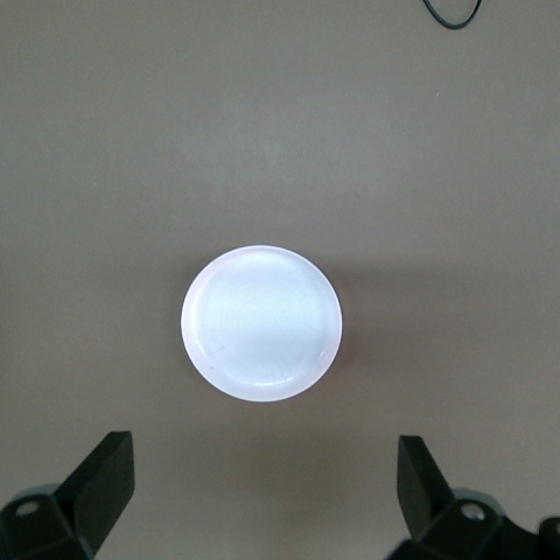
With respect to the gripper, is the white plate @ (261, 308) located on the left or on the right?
left
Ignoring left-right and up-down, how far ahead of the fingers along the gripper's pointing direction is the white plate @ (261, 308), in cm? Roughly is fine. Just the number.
37
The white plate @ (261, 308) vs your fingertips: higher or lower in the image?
higher
